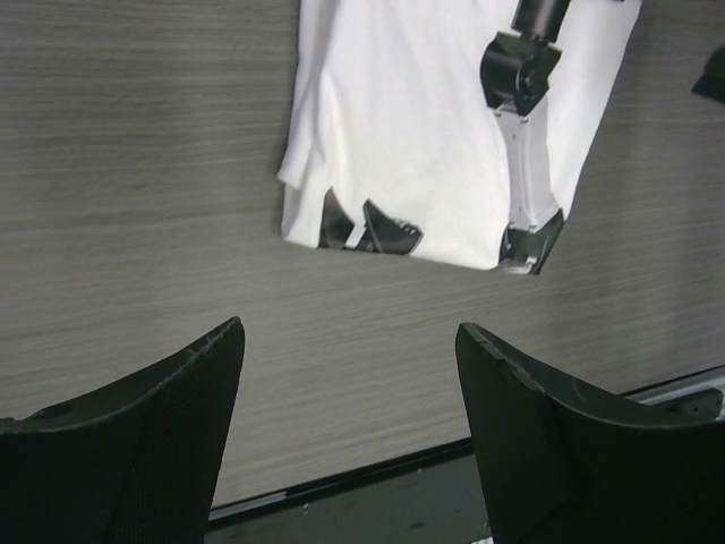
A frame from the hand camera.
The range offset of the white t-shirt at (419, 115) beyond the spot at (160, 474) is 22.3 cm.
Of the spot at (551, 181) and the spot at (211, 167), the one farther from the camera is the spot at (551, 181).
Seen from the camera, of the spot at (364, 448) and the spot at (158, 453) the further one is the spot at (364, 448).
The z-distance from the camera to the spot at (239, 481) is 34.7 cm.
